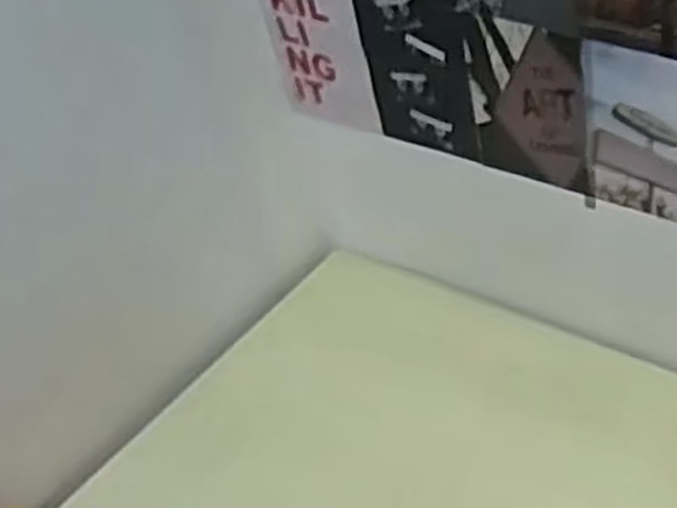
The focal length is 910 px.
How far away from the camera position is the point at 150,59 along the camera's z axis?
0.921 meters

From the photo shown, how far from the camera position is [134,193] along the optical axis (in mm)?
964

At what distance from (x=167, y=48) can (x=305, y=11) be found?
0.128 meters

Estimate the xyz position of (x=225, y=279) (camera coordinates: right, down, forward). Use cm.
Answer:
(-11.1, 3.1, 105.4)

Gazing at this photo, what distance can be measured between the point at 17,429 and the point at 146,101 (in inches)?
12.72

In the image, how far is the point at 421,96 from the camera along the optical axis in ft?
2.954

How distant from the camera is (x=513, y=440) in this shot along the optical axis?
0.858m

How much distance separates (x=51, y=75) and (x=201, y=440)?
362 millimetres

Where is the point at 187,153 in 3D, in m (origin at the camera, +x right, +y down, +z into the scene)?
(-0.136, -0.095, 0.988)

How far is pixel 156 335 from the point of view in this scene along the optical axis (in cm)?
101.5

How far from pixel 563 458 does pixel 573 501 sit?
4.5 cm

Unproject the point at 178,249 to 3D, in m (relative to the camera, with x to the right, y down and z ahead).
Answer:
(-0.151, -0.001, 1.010)

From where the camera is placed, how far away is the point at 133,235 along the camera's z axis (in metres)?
0.976

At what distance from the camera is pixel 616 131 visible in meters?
0.750

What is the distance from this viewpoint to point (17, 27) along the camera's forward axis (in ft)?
2.724

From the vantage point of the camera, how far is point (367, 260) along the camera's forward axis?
1.118 metres
